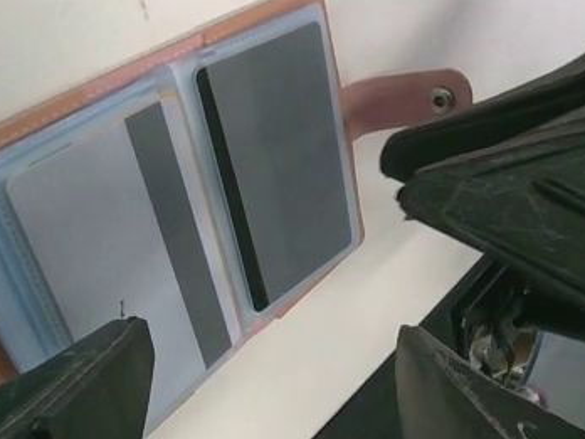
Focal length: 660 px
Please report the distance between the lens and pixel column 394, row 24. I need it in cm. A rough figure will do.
27 cm

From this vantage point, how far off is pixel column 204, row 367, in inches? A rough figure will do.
8 in

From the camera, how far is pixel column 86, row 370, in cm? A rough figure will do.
11 cm

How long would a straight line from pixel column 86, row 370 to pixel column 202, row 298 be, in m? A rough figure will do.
0.09 m

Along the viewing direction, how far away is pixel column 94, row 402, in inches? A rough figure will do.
4 in

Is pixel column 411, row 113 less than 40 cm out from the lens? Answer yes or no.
yes

